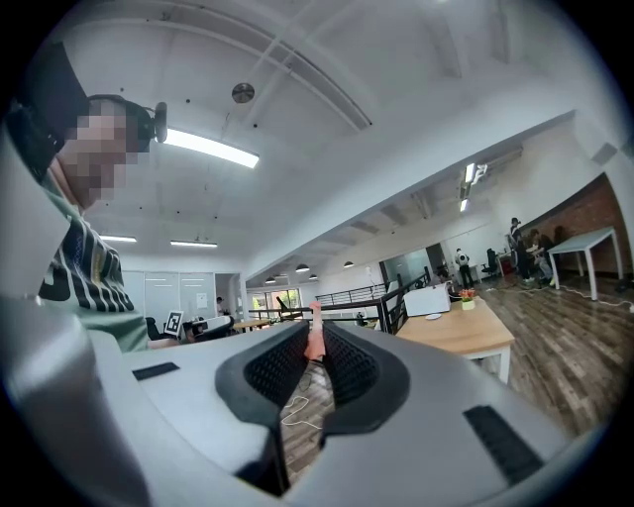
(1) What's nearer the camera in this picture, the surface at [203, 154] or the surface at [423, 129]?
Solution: the surface at [423, 129]
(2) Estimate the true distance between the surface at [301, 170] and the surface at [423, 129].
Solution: 2.31 m
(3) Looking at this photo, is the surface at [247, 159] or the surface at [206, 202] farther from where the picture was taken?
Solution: the surface at [206, 202]
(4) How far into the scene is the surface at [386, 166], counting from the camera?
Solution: 1.67 m
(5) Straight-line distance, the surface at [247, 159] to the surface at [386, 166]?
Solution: 1.72 m
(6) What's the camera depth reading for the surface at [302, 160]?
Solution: 2.65 m
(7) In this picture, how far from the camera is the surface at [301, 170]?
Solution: 2.91 m
